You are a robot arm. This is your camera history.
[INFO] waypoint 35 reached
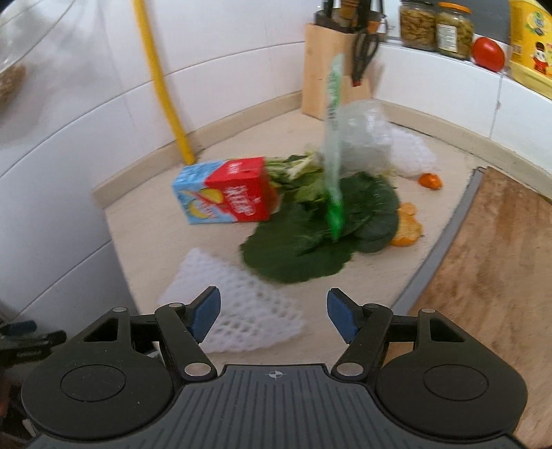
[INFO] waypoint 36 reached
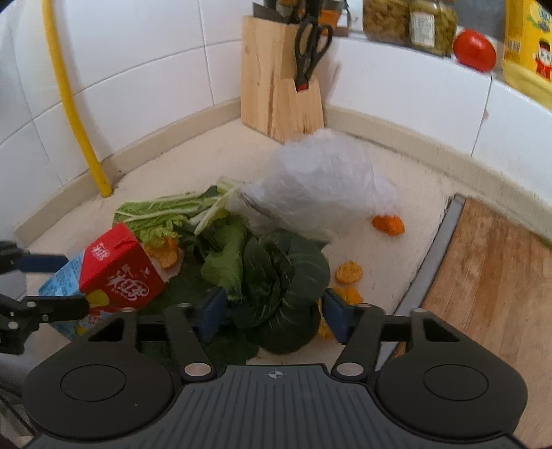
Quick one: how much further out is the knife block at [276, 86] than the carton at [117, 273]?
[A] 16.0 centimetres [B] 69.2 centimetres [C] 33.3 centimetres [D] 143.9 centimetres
A
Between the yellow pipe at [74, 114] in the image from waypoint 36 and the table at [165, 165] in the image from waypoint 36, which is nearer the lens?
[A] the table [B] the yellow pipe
B
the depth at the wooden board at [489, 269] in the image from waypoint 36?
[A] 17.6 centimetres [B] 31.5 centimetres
A
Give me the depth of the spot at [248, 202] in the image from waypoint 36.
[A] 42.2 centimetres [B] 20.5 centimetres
B
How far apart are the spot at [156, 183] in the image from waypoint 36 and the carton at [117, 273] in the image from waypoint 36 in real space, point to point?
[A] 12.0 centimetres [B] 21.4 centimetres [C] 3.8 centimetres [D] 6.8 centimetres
B
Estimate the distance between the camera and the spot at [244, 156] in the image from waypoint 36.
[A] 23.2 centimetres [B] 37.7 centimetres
B
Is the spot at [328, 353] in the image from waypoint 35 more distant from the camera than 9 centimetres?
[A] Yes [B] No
A
